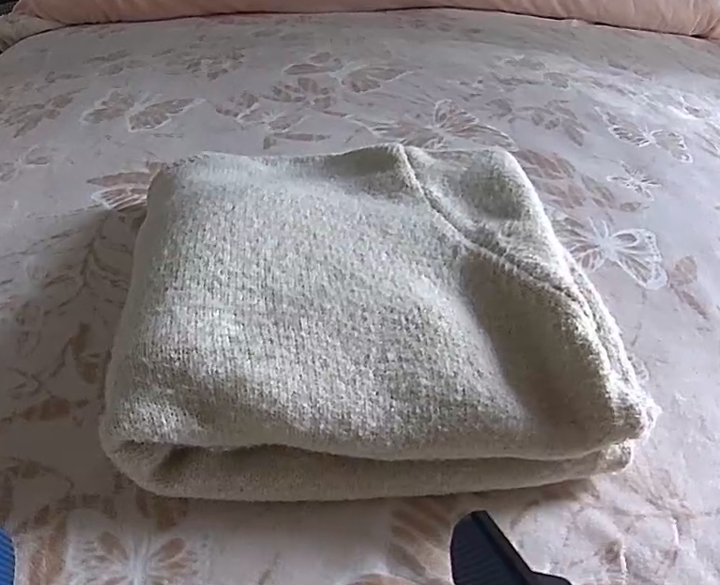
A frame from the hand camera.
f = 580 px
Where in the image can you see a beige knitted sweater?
(352, 319)
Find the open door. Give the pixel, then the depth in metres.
I can't see the open door here.
